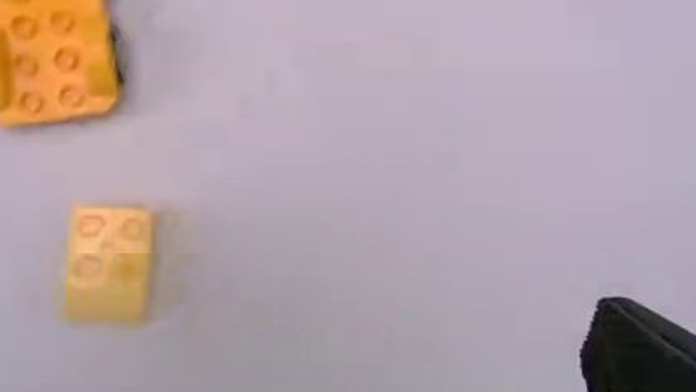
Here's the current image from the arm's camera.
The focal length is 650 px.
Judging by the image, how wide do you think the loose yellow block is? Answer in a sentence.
That'd be about 3.3 cm.
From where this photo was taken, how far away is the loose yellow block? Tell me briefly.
Roughly 25.3 cm.
